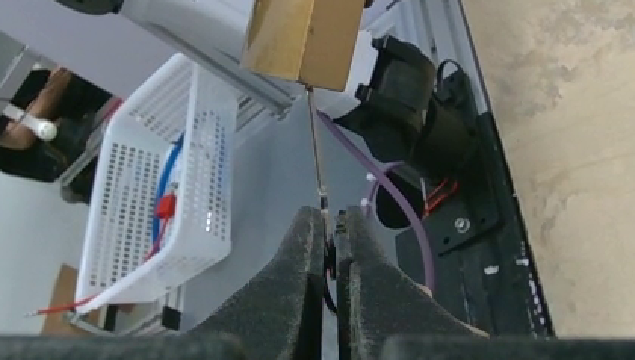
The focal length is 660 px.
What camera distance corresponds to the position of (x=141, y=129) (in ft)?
3.561

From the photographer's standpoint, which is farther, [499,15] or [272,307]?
[499,15]

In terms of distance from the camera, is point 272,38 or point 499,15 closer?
point 272,38

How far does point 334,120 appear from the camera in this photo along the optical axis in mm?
560

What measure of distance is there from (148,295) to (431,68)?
1.750ft

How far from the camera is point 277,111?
0.936m

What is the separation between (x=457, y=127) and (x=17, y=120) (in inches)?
56.27

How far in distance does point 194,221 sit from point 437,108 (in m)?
0.367

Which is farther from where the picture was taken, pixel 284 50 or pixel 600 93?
pixel 600 93

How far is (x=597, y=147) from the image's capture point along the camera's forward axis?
1.703 feet

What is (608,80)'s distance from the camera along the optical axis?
0.539 metres

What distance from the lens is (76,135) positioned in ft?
5.747

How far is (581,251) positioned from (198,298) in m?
0.544

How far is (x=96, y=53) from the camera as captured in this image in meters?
1.066

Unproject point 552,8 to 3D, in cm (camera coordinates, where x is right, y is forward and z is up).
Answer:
(23.1, 62.9, 16.9)

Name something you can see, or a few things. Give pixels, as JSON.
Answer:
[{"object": "key", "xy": [316, 153]}]

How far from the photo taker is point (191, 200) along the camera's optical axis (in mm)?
826

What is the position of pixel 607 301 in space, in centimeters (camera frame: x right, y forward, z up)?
(20.4, 45.9, -8.5)
